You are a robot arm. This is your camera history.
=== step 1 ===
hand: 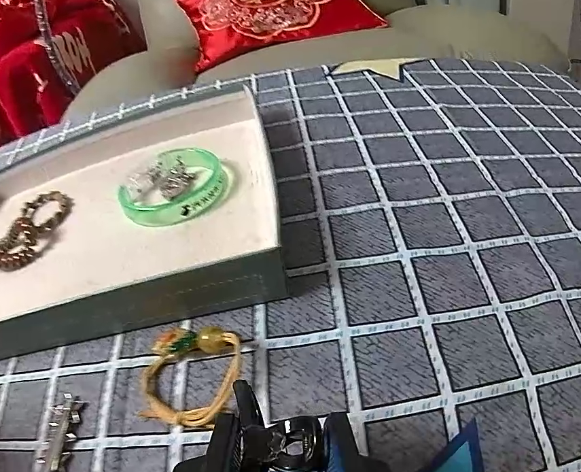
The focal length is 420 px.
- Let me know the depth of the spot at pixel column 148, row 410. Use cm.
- 17.2 cm, roughly.
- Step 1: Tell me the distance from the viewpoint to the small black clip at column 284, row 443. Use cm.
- Roughly 10.7 cm from the viewpoint.
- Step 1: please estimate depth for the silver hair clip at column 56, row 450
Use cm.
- The camera is 15.7 cm from the silver hair clip at column 56, row 450.
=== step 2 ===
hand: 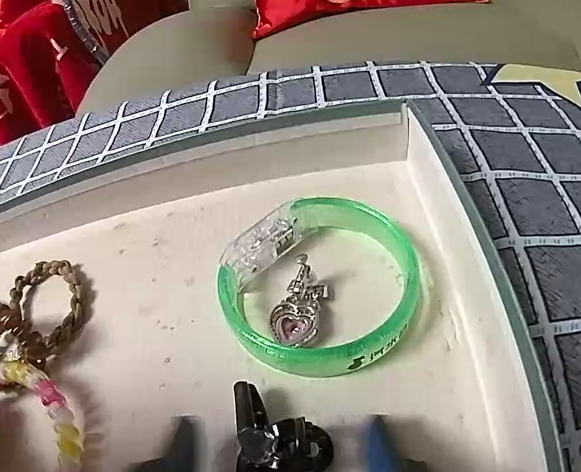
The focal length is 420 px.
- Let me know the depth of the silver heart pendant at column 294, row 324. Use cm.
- I'd say 14.5 cm.
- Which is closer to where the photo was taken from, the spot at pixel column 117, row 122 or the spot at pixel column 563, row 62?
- the spot at pixel column 117, row 122
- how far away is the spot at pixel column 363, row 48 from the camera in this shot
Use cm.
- It's about 53.5 cm away.
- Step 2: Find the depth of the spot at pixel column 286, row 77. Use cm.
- 29.5 cm or so.
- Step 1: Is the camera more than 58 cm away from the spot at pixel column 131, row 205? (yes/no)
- No.
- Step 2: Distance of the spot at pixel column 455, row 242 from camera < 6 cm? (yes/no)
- No.
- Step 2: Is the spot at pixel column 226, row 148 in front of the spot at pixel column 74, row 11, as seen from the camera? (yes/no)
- Yes.
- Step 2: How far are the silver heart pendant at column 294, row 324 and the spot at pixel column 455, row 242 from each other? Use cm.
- Best guess: 6.8 cm.
